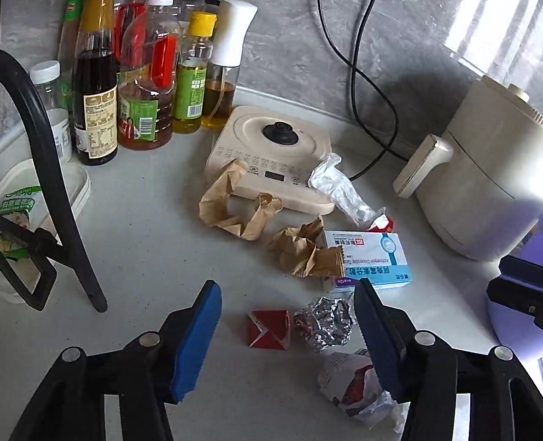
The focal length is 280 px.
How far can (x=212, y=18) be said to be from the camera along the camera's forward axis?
299mm

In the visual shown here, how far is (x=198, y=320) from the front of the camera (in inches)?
3.52

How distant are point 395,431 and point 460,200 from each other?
1.039 feet

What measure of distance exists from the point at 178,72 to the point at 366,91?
317 millimetres

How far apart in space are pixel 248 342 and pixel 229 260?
8.5 cm

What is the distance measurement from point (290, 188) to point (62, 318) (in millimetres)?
279

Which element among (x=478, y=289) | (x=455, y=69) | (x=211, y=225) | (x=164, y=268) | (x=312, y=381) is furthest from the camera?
(x=455, y=69)

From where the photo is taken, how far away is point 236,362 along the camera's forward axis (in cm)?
20.7

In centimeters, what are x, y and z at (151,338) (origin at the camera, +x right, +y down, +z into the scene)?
(-3.7, 3.6, 7.5)

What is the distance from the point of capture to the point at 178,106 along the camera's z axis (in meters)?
0.38

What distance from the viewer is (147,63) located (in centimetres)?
28.1

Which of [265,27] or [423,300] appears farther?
[265,27]

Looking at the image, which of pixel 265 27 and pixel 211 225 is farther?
pixel 265 27

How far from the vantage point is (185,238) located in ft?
0.92

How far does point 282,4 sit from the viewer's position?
0.35 metres

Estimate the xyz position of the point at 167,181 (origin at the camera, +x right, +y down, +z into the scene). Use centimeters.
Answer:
(-12.7, -4.7, 32.9)

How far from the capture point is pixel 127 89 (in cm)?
29.3

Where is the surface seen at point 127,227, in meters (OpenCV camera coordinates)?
(-0.149, 0.008, 0.267)

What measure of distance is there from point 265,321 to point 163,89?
0.960 feet

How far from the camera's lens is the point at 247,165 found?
346mm

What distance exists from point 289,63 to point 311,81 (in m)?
0.05

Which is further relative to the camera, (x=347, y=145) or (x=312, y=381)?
(x=347, y=145)

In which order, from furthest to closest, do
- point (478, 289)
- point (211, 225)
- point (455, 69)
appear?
point (455, 69), point (478, 289), point (211, 225)
